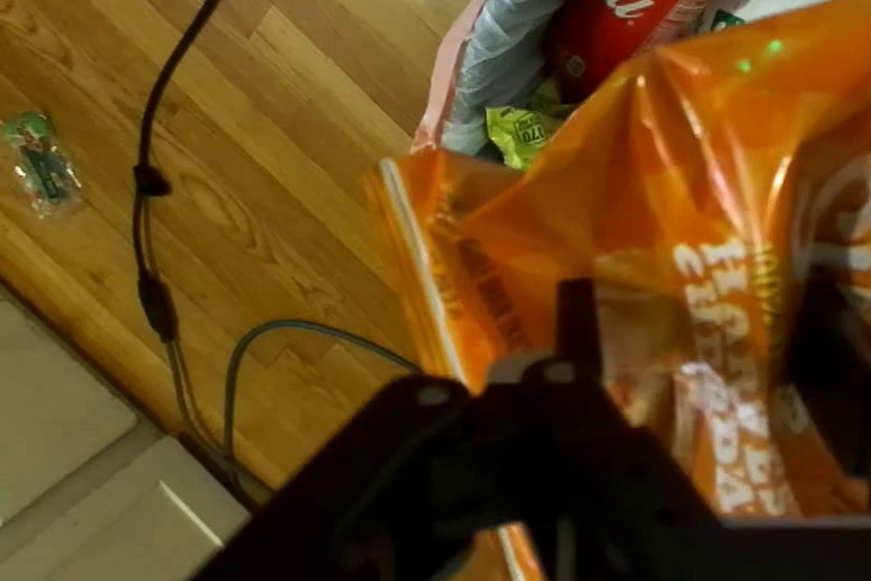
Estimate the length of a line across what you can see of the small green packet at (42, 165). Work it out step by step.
Actual size: about 13.7 cm
Endpoints: (20, 116), (63, 212)
Apparent size = sqrt((63 - 20)^2 + (212 - 116)^2) = 105 px
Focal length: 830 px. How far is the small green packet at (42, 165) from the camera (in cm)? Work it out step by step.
Distance from the camera = focal length * actual size / apparent size = 830 * 13.7 / 105 = 108.3 cm
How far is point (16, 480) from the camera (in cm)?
102.3
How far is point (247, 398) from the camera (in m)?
1.181
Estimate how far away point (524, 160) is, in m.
0.432
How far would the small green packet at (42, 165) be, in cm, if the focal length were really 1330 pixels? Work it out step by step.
Distance from the camera = focal length * actual size / apparent size = 1330 * 13.7 / 105 = 173.5 cm
